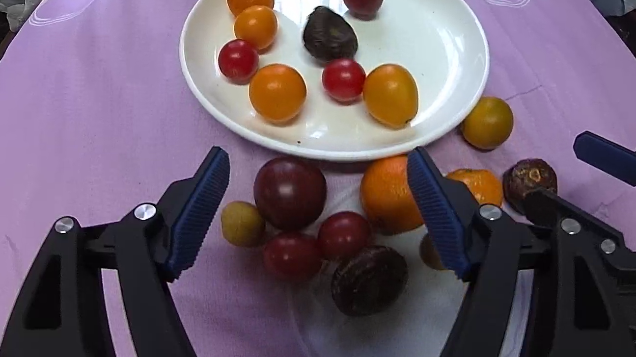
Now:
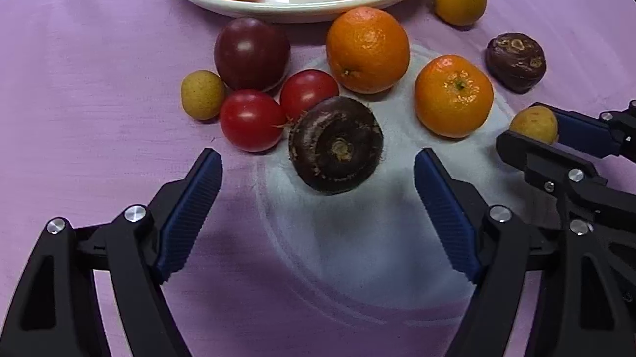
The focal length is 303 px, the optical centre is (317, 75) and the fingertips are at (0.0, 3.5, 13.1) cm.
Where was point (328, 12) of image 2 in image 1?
[365, 157]
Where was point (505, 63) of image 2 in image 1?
[519, 195]
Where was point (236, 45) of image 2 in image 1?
[277, 188]
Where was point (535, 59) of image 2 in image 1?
[548, 190]
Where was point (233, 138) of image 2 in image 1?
[273, 272]
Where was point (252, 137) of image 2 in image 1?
[291, 274]
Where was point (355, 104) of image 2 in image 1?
[388, 254]
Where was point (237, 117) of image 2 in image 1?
[279, 258]
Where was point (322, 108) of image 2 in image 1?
[359, 259]
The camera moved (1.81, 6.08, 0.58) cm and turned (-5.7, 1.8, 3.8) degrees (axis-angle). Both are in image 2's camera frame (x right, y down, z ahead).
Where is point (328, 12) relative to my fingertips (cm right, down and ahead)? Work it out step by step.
Same point in image 1: (365, 157)
Lens distortion: small
Corrected for the turn = (365, 157) rotated by (5.7, -1.8, -3.8) degrees = (359, 122)
Parallax in y = 122 - 12 = 110 px
Pixels from centre = 122 - 75 = 47 px
Depth = (focal length × move down - pixels from centre × move ahead) / parallax = (303 × 6.08 - 47 × 0.58) / 110 = (1842.24 - 27.26) / 110 = 1814.98 / 110 = 16.5 cm
Right of the camera = (x - centre x) × depth / focal length = (328 - 317) × 16.5 / 303 = 0.6 cm
Down from the camera = (y - centre y) × depth / focal length = (12 - 75) × 16.5 / 303 = -3.4 cm
From the fingertips = (right, down, depth) - fingertips = (0.6, -3.4, 16.5) - (0.0, 3.5, 13.1) = (0.6, -6.9, 3.4) cm
Would the fingertips close on that exact spot? no
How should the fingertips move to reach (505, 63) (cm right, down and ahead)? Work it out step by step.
Same point in image 1: (519, 195)
Lens distortion: too large to triangulate
Estimated depth ≈ 15.8 cm
Right of the camera ≈ 11.4 cm
Down from the camera ≈ -0.7 cm
From the fingertips = (right, down, depth) - fingertips = (11.4, -0.7, 15.8) - (0.0, 3.5, 13.1) = (11.4, -4.2, 2.7) cm
Would the fingertips close on that exact spot? no
